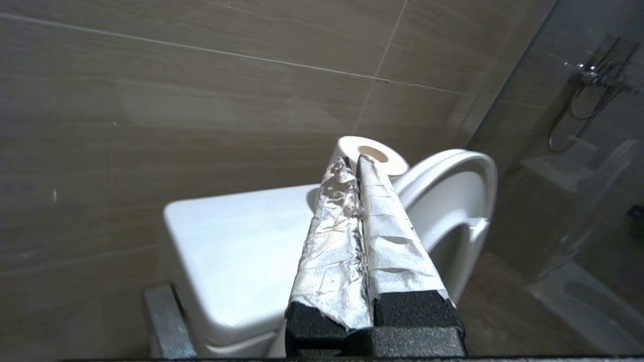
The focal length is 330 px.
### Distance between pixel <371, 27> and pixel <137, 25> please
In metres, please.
0.317

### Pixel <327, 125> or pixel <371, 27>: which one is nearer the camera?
pixel <371, 27>

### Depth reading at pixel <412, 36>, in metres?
0.545

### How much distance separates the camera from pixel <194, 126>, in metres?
0.447

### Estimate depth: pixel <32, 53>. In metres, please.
0.315

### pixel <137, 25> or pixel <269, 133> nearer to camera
pixel <137, 25>

